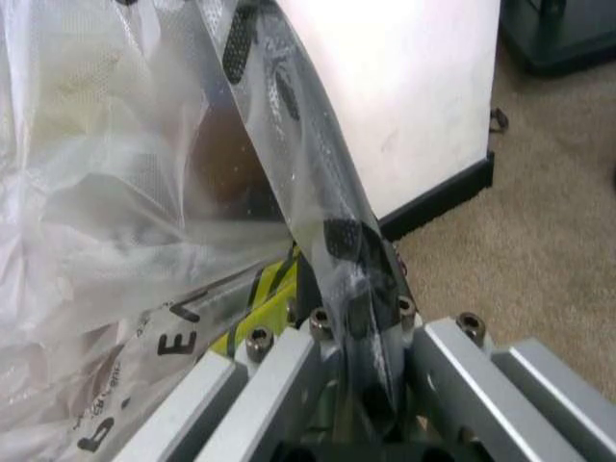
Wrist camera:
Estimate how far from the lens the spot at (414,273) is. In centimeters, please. approximately 52.0 cm
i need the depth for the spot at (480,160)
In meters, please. approximately 0.539 m
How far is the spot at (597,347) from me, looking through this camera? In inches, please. approximately 15.2 in
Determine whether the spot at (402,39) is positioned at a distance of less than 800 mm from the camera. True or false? true
